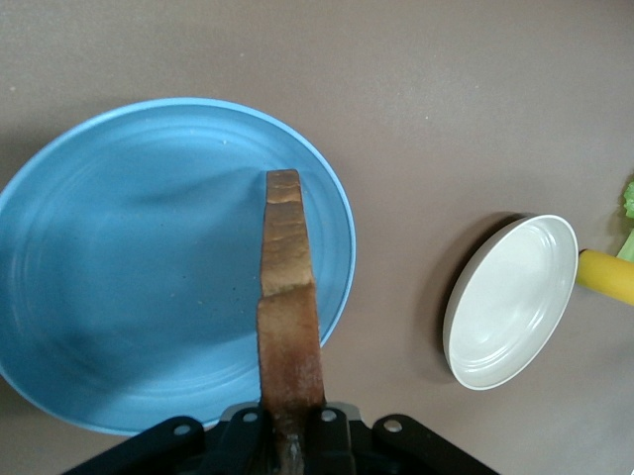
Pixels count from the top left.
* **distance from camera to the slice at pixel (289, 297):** 114 mm
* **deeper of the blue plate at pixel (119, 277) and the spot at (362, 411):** The spot at (362, 411)
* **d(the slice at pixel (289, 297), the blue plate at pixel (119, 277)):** 140 mm
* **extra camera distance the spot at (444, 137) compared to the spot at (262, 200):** 69 mm
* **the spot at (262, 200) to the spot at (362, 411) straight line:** 242 mm
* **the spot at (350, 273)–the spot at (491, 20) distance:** 225 mm
